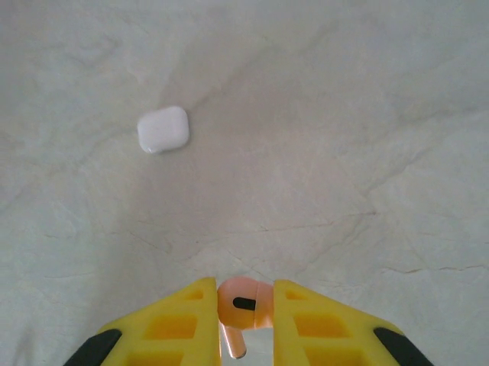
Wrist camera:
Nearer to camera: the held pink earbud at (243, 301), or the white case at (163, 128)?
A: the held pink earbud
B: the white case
A

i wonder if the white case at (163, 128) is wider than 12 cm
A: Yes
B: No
B

